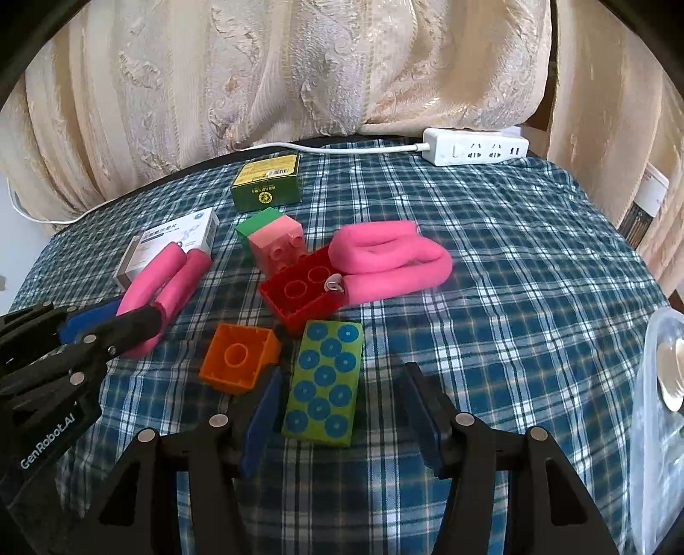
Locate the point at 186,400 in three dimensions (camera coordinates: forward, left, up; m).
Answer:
(0.122, 0.089, -0.057)

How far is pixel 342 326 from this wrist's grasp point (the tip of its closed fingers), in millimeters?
24

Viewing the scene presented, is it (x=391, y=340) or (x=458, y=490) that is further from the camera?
(x=391, y=340)

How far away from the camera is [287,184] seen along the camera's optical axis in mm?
218

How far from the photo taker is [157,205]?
29.0 centimetres

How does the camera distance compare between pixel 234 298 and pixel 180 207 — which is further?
pixel 180 207

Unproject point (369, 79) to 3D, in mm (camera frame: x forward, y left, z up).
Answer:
(241, -32, 275)

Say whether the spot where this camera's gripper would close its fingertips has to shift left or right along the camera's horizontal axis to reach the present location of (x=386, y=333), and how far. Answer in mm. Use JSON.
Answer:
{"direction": "right", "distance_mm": 22}

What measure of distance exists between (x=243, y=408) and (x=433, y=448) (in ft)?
0.213

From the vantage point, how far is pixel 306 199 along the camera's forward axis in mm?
240

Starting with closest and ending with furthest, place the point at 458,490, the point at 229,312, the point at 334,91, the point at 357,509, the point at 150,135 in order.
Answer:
the point at 458,490, the point at 357,509, the point at 229,312, the point at 334,91, the point at 150,135

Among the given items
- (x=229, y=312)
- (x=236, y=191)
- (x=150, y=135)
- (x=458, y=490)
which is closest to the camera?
(x=458, y=490)

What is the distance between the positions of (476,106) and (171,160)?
0.488 meters

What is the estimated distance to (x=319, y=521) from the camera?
84 millimetres

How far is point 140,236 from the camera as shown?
20.3cm

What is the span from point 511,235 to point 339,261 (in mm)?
161

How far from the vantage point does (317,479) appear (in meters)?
0.097

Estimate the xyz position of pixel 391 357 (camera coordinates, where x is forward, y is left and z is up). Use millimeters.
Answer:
(133, -25, -30)

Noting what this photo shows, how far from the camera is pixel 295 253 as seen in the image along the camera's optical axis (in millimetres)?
168

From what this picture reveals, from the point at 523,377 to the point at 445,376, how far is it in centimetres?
4.7

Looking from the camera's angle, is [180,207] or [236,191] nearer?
[236,191]

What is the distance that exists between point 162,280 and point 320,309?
91 millimetres

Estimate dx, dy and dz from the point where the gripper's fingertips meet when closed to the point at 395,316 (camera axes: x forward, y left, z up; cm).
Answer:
(2.0, -2.8, 2.8)

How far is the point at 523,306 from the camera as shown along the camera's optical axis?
0.469 ft

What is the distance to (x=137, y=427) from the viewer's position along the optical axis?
10.9 centimetres

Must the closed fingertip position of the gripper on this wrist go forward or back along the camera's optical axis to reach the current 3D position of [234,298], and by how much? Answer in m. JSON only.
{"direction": "forward", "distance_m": 0.038}

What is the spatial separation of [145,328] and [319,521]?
0.124m
